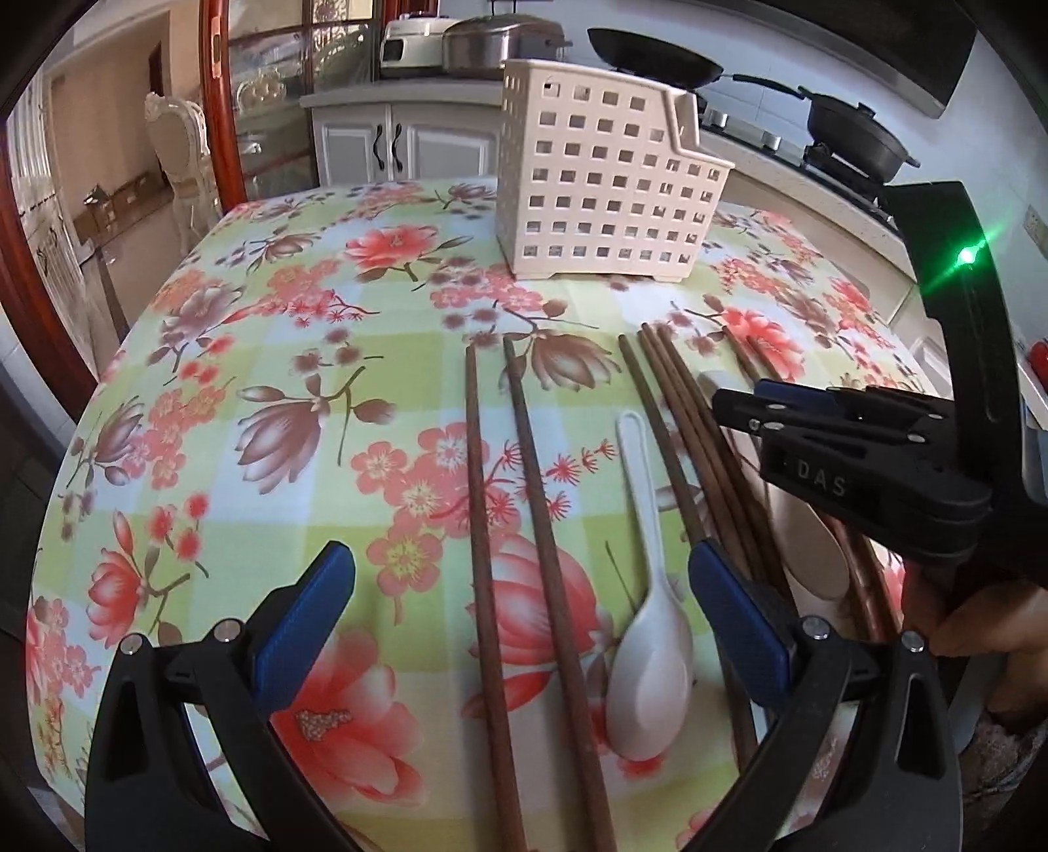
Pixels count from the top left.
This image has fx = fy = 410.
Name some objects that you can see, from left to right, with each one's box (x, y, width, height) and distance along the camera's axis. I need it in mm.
1. white cabinet: [312, 100, 190, 85]; 826 mm
2. beige plastic basket: [496, 60, 238, 221]; 204 mm
3. white plastic spoon: [606, 412, 87, 349]; 106 mm
4. brown wooden chopstick: [618, 335, 140, 437]; 105 mm
5. brown wooden chopstick: [639, 326, 124, 254]; 155 mm

